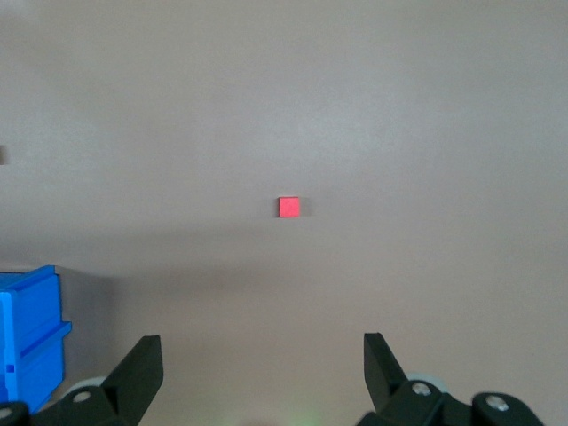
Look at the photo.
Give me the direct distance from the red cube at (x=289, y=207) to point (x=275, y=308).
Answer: 212 millimeters
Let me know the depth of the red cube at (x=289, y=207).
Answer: 641 millimeters
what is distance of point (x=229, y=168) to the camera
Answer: 656 millimeters
